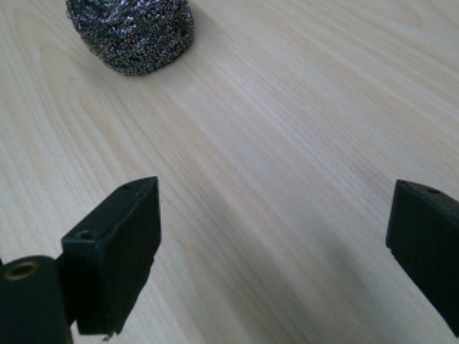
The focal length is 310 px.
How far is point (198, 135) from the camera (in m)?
0.155
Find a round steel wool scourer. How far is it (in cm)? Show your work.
Location: (135, 32)
Edges: (82, 37), (192, 37)
Apparent span = 192 - 82 = 110 px
Real span ≈ 5.6 cm
Depth = focal length × real span / apparent span = 310 × 5.6 / 110 = 15.8 cm
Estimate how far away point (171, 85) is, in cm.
16.9
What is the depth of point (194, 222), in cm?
13.8
